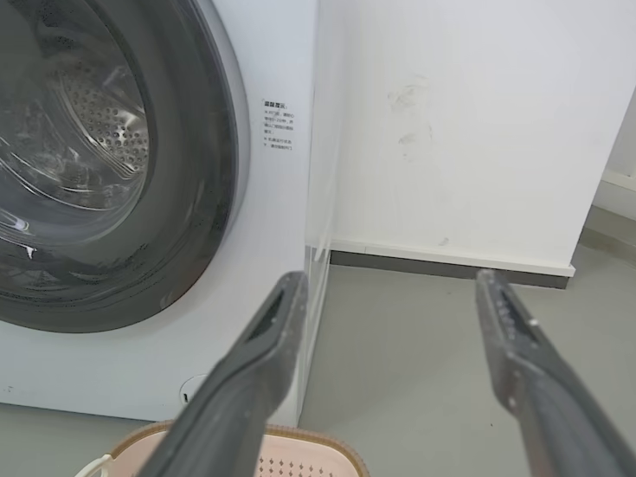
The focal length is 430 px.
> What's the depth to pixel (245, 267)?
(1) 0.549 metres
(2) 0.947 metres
1
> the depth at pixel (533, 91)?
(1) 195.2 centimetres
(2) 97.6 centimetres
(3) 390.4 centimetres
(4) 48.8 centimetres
2
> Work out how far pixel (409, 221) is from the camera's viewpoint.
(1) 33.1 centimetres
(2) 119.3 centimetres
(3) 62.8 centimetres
2
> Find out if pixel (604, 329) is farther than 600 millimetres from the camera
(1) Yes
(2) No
1
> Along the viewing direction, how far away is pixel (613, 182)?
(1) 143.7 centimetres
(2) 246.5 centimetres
1
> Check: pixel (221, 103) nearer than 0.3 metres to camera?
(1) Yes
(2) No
2
